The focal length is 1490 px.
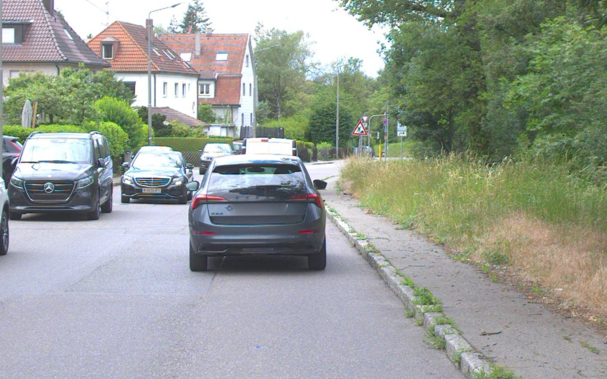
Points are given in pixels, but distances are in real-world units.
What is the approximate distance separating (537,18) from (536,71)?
7.76 ft

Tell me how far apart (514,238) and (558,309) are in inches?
220

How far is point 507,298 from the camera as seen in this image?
50.3ft

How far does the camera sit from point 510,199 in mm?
23249

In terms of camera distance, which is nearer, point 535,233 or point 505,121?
point 535,233

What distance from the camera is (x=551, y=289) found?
1577cm

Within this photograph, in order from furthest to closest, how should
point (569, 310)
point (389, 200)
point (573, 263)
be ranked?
point (389, 200) > point (573, 263) > point (569, 310)

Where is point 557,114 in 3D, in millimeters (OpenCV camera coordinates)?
(6068, -1773, 35624)

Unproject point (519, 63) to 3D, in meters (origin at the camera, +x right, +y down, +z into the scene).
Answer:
(6.01, -3.50, 41.58)

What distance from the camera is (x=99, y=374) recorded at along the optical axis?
10.7 m

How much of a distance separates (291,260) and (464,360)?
696cm

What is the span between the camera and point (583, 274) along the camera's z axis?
15801mm

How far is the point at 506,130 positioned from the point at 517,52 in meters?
4.15

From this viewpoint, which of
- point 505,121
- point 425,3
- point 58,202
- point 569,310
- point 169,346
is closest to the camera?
point 169,346

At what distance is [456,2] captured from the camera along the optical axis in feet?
155

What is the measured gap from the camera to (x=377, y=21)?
162ft

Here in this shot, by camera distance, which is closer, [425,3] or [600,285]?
[600,285]

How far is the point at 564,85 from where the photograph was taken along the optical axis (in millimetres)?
35031

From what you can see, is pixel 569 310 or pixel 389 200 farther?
pixel 389 200

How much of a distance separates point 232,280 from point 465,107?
32941 millimetres

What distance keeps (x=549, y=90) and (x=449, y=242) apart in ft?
41.9

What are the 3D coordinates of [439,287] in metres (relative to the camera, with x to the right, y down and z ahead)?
(1.50, 1.07, 16.48)

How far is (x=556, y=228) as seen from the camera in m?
19.5
